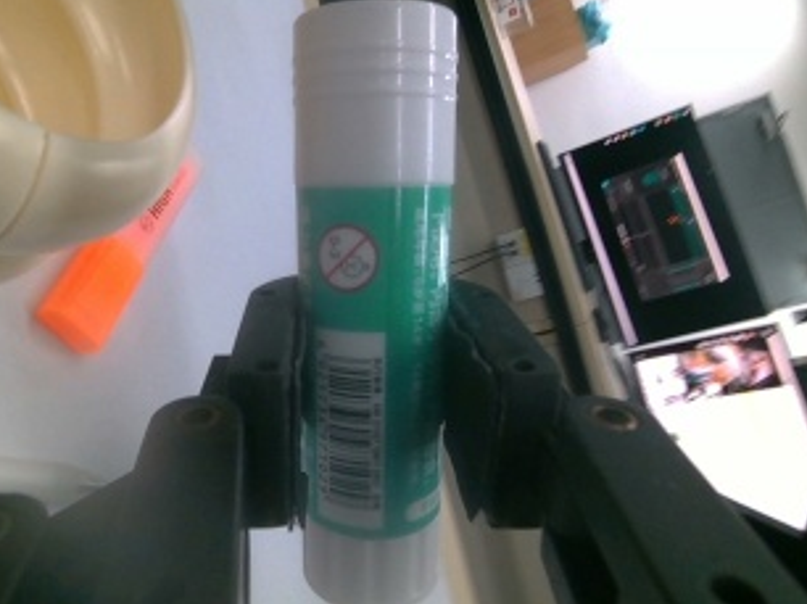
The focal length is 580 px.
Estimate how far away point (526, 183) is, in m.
1.191
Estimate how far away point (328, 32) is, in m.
0.082
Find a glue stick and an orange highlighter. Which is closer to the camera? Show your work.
Glue stick: pixel (373, 46), depth ~ 8.1 cm
Orange highlighter: pixel (85, 299), depth ~ 19.4 cm
Depths: 8.1 < 19.4
Closer to the camera: glue stick
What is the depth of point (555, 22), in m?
3.996
